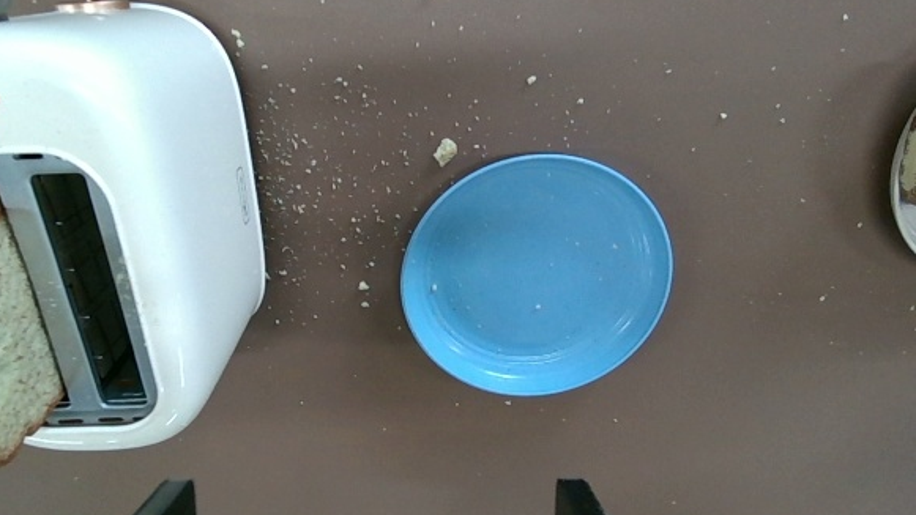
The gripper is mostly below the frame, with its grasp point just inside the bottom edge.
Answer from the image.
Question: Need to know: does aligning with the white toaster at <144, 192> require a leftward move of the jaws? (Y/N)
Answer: Y

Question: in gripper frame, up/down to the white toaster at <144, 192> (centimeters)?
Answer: 8.4 cm up

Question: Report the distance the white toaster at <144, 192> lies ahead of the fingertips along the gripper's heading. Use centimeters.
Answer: 11.7 cm

